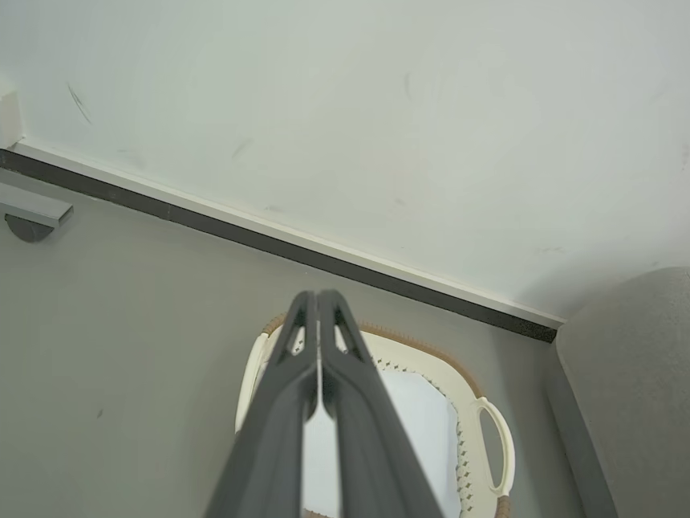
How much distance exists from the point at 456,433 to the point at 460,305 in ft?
1.166

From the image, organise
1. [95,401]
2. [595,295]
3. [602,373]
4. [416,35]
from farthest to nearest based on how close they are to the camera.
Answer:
1. [595,295]
2. [602,373]
3. [416,35]
4. [95,401]

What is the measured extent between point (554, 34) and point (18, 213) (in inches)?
30.59

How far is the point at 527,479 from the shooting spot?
62.3 cm

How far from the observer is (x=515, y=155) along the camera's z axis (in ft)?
2.055

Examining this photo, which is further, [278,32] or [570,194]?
[570,194]

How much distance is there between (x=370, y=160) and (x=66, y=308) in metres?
0.509

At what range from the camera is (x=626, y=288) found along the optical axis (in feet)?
2.084

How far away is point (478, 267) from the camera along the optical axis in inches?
30.36

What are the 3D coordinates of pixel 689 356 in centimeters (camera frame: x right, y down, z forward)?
(43.0, 12.3, 50.7)

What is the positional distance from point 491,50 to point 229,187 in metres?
0.444

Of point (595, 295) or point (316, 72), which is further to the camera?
point (595, 295)

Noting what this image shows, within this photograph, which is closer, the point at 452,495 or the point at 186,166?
the point at 452,495

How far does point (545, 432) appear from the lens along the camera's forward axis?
70.5 cm

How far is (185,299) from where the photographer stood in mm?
611

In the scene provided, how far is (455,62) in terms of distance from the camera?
0.547 meters

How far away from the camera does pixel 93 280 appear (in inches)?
22.52

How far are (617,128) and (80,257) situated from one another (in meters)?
0.838

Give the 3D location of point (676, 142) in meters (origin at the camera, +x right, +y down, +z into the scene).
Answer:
(0.486, -0.171, 0.604)

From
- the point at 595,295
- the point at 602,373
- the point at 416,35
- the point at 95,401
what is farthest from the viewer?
the point at 595,295

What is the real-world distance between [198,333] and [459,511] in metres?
0.415

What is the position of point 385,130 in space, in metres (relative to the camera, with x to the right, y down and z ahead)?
(0.061, -0.195, 0.608)

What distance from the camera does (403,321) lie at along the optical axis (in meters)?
0.768
